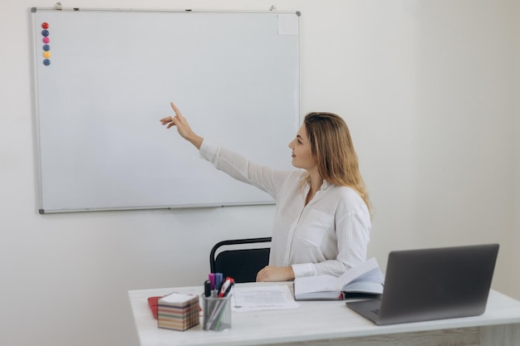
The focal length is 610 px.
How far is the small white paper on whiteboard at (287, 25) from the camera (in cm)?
336.7
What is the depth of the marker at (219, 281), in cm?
179.3
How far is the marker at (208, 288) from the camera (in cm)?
176.8
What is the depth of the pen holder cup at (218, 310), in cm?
176.6
